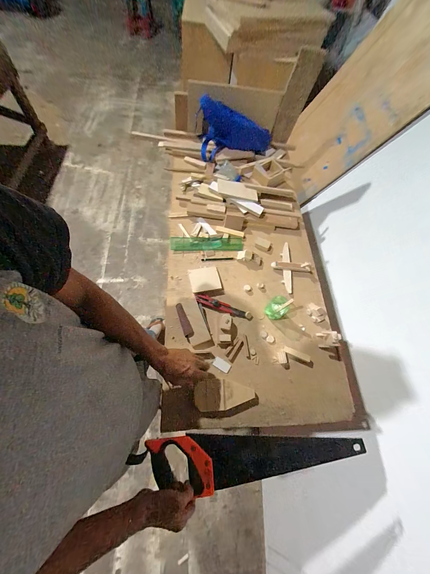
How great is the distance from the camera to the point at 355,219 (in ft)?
3.485

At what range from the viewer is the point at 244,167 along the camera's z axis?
88.4cm

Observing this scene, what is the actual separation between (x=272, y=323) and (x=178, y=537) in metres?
1.131

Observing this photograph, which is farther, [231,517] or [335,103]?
[335,103]

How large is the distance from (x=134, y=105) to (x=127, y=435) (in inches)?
92.36

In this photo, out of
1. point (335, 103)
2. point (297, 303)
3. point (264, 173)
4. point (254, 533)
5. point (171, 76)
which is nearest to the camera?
point (297, 303)

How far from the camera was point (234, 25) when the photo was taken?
1.026 metres

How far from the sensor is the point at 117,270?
1.570 metres

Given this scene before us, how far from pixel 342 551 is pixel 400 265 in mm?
1136

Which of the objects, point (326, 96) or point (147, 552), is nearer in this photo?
point (147, 552)

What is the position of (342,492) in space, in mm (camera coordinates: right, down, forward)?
(482, 776, 814)

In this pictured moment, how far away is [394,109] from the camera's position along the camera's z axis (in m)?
0.911

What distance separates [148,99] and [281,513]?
276.3cm

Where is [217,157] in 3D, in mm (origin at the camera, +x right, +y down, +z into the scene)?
(10, -531, 888)

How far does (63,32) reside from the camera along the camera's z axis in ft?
5.622

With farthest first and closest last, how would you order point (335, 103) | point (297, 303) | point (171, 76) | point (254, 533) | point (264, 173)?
1. point (171, 76)
2. point (335, 103)
3. point (254, 533)
4. point (264, 173)
5. point (297, 303)

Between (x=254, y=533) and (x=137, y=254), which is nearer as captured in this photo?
(x=254, y=533)

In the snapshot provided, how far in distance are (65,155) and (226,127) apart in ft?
5.361

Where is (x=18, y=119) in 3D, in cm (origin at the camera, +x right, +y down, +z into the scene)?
(-162.9, -138.8, 179.2)

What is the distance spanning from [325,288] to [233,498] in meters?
1.124

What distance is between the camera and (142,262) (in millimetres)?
1602

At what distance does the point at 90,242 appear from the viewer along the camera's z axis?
163.9cm

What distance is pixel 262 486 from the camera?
3.432 ft
